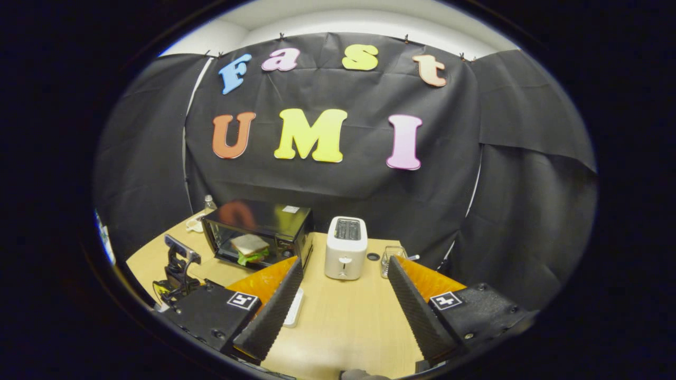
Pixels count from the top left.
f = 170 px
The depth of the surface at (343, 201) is 30.1 inches.
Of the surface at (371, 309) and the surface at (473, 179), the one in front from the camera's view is the surface at (371, 309).
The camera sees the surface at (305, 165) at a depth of 29.4 inches.
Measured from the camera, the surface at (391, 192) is 29.3 inches away.
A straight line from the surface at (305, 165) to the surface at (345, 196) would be 9.3 inches long.
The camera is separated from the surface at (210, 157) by 29.7 inches.
